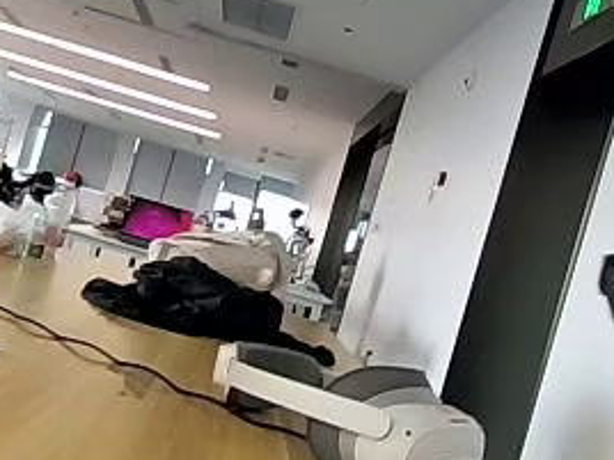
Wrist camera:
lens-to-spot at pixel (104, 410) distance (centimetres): 63.7
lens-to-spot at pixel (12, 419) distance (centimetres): 54.7
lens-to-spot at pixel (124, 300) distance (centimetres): 123.3
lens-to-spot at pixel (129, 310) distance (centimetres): 119.3
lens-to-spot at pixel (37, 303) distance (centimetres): 102.4
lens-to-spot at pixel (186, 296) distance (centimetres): 128.8
